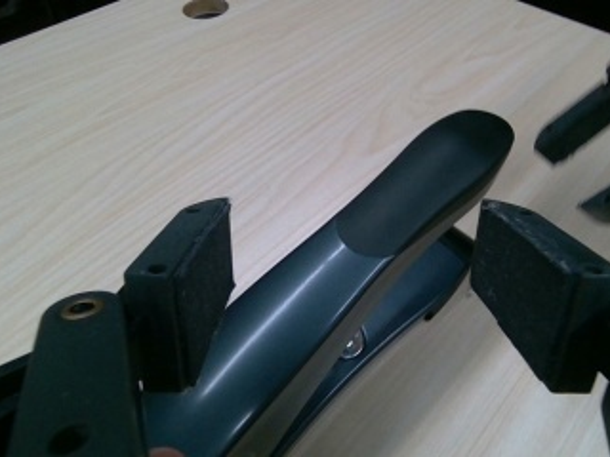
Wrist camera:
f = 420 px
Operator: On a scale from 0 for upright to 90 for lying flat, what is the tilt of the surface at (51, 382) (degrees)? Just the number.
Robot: 61
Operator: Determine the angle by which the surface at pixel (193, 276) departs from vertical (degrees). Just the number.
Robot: 5
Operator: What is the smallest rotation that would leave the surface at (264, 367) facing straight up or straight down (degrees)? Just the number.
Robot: 13
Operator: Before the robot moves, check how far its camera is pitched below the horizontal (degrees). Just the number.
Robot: 53
